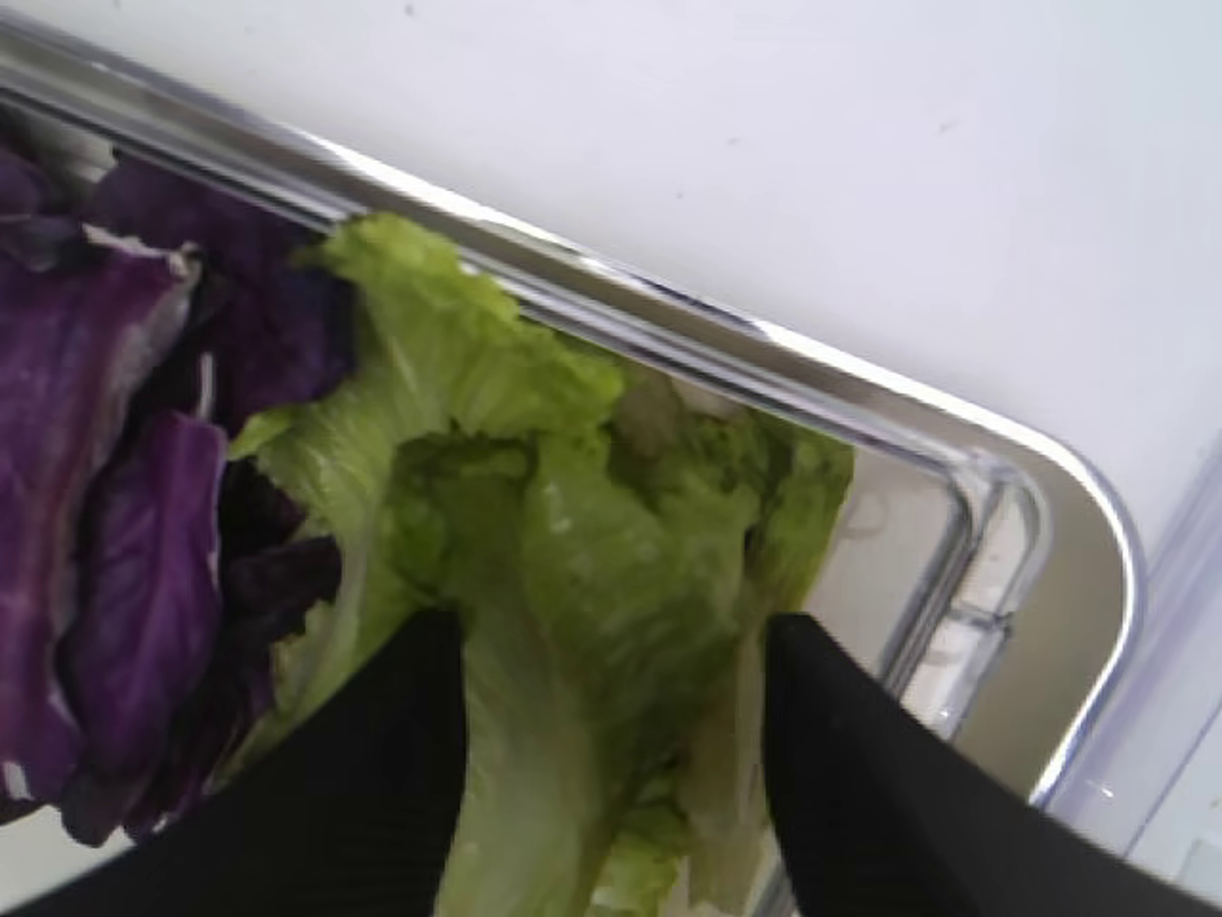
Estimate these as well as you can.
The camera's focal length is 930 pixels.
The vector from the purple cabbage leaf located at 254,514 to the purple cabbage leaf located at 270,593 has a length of 13 millimeters.
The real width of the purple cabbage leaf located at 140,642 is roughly 23 millimeters.
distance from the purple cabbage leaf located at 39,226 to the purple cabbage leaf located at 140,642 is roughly 67 millimeters
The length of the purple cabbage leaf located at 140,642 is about 76 millimeters.
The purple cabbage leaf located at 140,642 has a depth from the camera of 153 millimeters.
